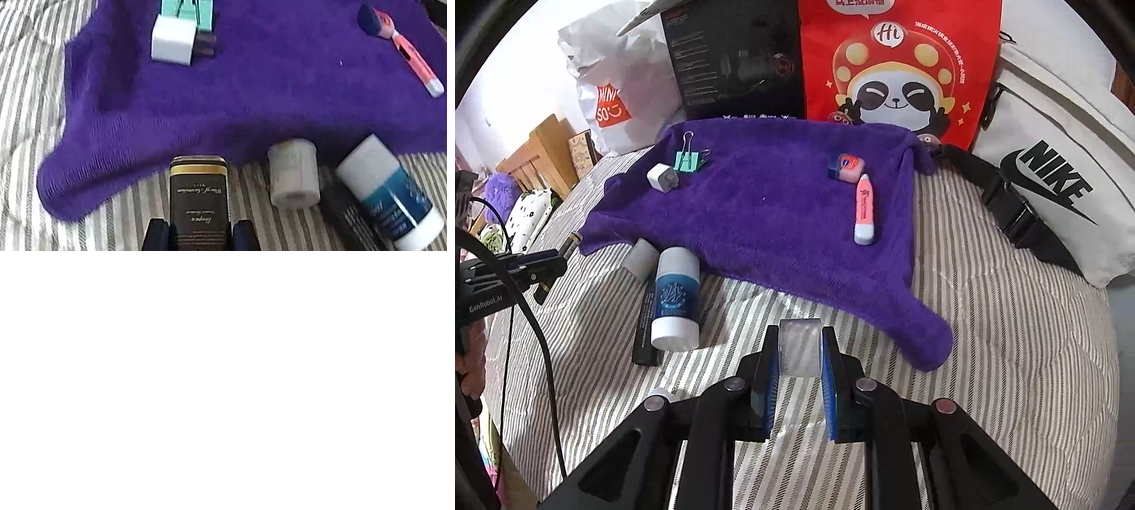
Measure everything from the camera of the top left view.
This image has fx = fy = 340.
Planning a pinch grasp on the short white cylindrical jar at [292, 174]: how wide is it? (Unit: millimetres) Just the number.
28

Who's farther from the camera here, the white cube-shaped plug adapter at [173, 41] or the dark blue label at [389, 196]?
white cube-shaped plug adapter

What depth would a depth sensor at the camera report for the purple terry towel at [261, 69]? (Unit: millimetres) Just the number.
253

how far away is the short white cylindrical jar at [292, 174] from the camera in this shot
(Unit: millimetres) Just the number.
180

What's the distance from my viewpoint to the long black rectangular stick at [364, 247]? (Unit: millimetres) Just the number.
176

